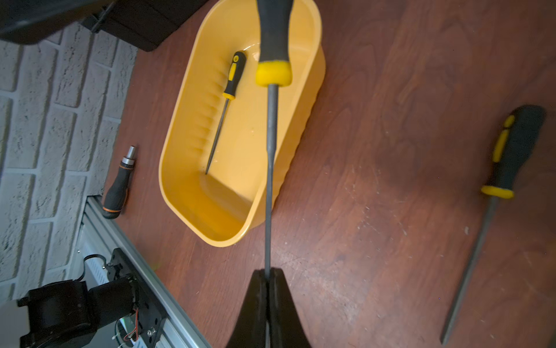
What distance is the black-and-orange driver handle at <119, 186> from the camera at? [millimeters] 415
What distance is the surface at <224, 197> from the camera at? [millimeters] 277
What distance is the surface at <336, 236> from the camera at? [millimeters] 203
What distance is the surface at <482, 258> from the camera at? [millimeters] 148
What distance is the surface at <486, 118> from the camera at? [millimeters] 151
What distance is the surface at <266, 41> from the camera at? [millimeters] 73
